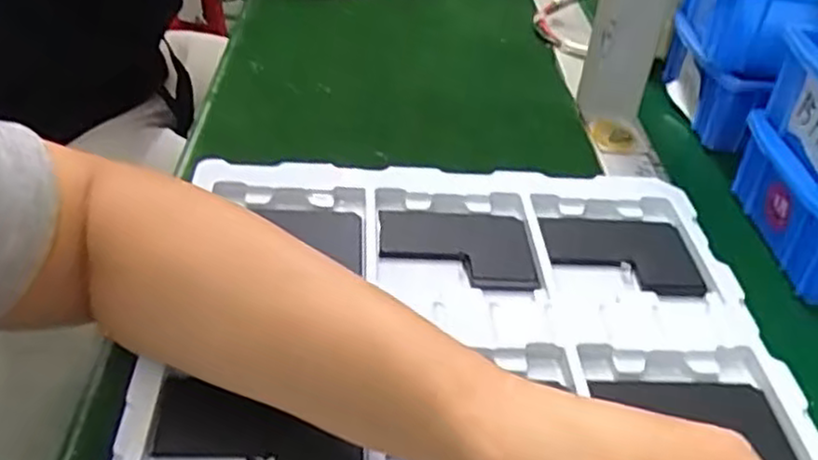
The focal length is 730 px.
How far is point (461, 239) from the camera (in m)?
0.435
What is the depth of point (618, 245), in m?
0.442
